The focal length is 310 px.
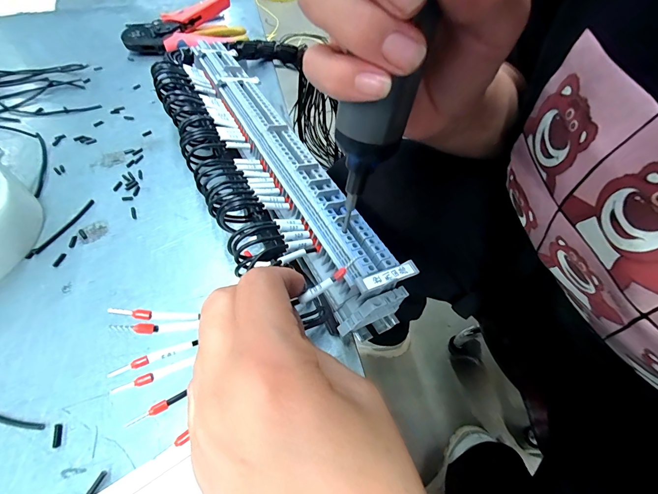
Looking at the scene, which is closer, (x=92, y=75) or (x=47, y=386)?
(x=47, y=386)

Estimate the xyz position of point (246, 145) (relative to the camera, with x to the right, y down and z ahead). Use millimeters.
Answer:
(-74, -91, 279)

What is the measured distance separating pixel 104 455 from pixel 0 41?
0.634m

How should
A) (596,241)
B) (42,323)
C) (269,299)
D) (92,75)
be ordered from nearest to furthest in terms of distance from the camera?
(269,299)
(596,241)
(42,323)
(92,75)

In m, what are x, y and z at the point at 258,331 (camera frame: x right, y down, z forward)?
(-0.025, 0.030, 0.109)

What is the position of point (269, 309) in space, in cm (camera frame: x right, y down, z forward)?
(-2.2, 2.3, 11.8)

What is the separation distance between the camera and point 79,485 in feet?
0.550

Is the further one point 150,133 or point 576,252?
point 150,133

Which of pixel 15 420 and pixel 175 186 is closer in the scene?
pixel 15 420

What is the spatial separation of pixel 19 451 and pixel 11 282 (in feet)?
0.426

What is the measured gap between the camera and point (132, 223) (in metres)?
0.276

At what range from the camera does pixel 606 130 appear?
153mm

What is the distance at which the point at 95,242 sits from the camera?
0.263m

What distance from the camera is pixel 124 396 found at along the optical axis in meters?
0.193

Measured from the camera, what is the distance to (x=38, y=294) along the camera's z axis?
0.236 m

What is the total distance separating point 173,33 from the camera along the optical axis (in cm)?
44.6

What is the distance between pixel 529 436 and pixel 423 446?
0.174 m

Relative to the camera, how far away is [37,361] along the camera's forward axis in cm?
20.8

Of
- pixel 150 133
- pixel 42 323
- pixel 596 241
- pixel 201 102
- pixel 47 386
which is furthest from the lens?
pixel 150 133

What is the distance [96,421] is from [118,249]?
0.131 metres

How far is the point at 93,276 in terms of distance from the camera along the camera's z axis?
244 mm

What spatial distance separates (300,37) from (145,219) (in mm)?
1523

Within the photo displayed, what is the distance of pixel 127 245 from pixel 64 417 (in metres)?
0.128
